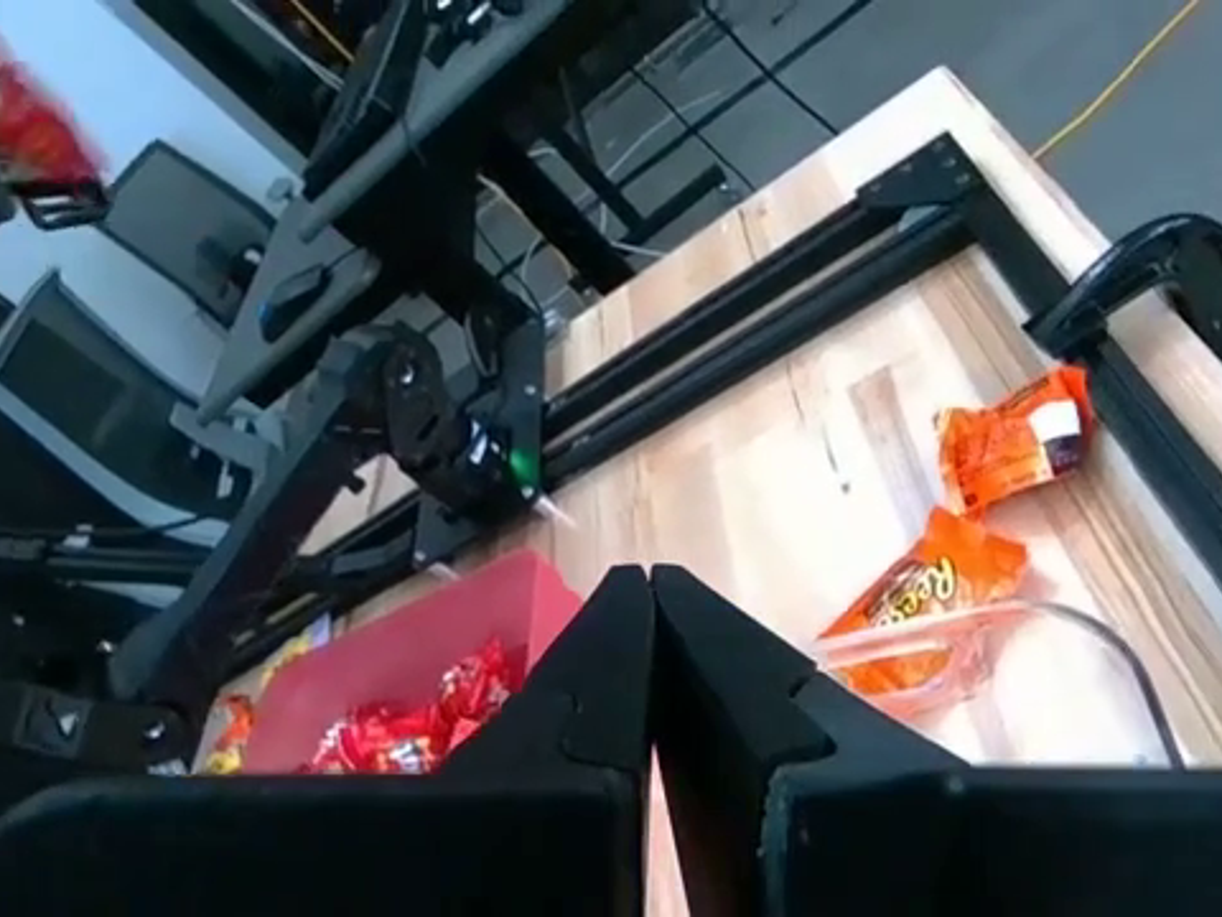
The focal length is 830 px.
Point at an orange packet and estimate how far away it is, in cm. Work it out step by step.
Position in the image: (1017, 441)
Edges: (940, 469), (1090, 414)
Size in pixels = √((1090 - 940)² + (469 - 414)²) = 160 px
Physical size ≈ 6.4 cm
Distance = focal length × physical size / size in pixels = 830 × 6.4 / 160 = 33.2 cm
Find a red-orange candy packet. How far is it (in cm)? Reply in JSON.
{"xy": [961, 569], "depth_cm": 33.6}
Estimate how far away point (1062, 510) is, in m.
0.337
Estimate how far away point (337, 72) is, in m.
2.564
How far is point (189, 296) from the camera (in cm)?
320.9
